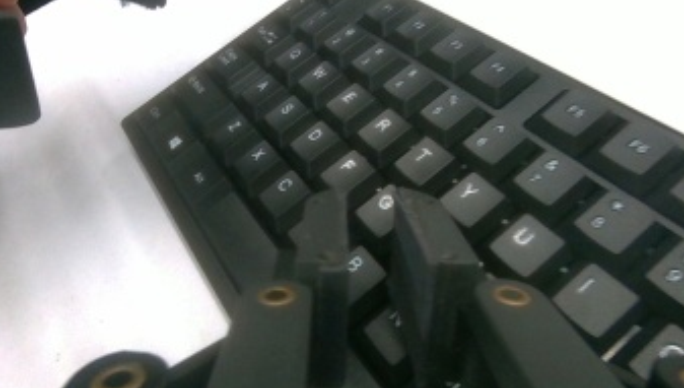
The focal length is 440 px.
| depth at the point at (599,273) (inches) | 4.1 |
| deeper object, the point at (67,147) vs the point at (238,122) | point at (67,147) |
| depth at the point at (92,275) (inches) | 6.5 |
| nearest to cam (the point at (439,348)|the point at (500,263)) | point at (439,348) |
